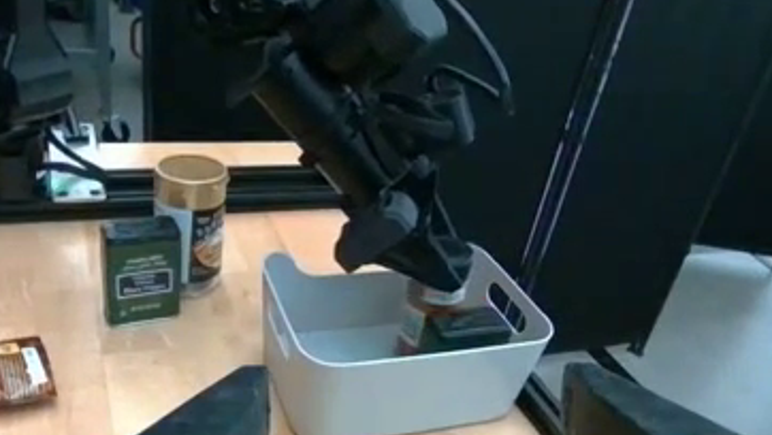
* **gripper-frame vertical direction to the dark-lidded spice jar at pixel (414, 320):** down
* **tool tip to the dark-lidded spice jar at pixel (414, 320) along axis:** 37.6 cm
